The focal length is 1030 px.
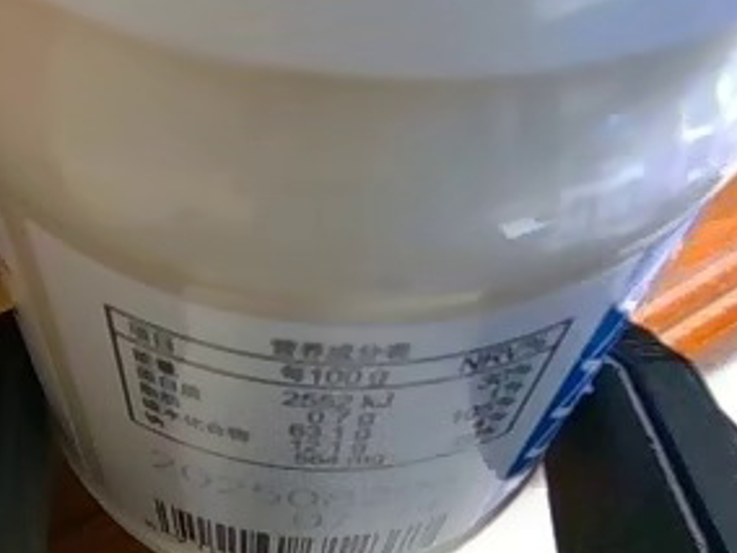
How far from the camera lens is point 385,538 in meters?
0.088

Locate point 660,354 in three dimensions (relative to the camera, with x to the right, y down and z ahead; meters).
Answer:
(0.024, 0.007, 0.090)

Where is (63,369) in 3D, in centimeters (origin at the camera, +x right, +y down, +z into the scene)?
(-2.3, 0.7, 7.5)

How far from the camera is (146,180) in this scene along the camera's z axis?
2.13 inches

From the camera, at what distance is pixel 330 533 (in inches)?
3.33

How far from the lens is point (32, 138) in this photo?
55 mm

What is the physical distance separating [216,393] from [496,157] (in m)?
0.025

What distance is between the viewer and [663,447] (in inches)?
3.21

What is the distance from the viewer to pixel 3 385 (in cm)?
8.5

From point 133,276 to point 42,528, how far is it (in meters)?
0.046

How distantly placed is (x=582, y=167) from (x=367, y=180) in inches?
0.46

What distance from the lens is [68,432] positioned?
0.090 m

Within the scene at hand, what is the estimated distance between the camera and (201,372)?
65 mm

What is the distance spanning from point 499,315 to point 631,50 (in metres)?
0.018

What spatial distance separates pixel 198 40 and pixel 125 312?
0.068 ft

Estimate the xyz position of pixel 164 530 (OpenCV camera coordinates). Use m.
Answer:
(-0.019, 0.023, 0.092)

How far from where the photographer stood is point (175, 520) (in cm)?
8.8

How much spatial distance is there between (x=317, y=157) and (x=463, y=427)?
2.8 centimetres
